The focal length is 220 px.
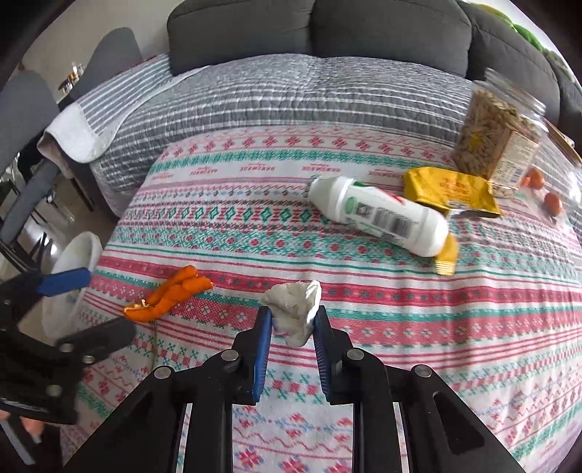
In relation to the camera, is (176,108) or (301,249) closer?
(301,249)

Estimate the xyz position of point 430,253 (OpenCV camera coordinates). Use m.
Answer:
(0.101, -0.001, 0.142)

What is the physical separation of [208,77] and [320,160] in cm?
42.4

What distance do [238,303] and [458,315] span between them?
0.538 feet

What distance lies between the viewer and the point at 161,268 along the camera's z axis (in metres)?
0.18

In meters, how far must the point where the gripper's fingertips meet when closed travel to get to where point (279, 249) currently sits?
0.07

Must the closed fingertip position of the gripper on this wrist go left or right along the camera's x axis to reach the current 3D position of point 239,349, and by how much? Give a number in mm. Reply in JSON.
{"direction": "left", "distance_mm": 22}

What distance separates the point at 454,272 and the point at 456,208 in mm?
61

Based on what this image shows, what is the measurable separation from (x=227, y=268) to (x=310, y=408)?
11.9 cm

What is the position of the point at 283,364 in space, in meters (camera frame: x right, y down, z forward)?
(-0.005, 0.069, 0.131)

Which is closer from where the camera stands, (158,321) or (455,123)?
(158,321)

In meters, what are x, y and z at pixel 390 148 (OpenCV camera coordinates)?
(0.118, -0.129, 0.231)

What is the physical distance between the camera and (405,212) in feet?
0.46

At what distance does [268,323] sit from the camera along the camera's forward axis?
0.10m

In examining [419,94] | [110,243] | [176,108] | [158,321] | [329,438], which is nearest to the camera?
[329,438]

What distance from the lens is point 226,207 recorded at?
0.684 ft

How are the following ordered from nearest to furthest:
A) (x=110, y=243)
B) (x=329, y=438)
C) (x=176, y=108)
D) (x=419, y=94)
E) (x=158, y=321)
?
1. (x=329, y=438)
2. (x=158, y=321)
3. (x=110, y=243)
4. (x=419, y=94)
5. (x=176, y=108)

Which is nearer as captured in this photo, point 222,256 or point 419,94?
point 222,256

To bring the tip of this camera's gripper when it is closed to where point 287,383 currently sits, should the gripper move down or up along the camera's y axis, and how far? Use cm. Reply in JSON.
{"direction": "down", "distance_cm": 4.3}

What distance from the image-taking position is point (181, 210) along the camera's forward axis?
0.21m

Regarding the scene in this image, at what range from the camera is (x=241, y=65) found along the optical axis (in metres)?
0.43

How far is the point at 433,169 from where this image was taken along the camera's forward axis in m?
0.18

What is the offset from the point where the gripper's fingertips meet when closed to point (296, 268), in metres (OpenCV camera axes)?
(0.002, -0.027, 0.038)

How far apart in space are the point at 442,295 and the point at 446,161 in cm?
19.0

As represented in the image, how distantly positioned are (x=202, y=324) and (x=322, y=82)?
0.42m

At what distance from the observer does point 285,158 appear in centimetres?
23.9

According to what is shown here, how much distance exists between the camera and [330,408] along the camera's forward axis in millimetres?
112
